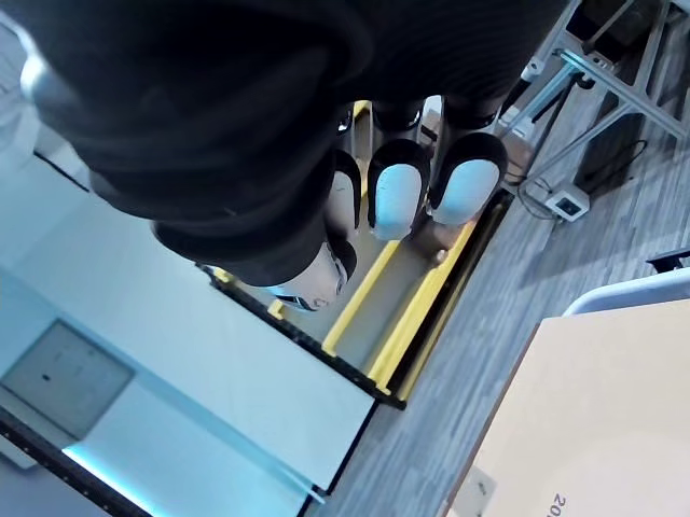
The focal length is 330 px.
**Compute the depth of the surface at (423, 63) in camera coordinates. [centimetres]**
6.4

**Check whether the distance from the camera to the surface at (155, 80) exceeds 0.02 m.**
yes

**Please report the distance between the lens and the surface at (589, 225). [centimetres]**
148.1

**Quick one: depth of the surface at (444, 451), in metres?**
1.574

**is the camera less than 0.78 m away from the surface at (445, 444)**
no

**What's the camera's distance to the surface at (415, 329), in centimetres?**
233.1

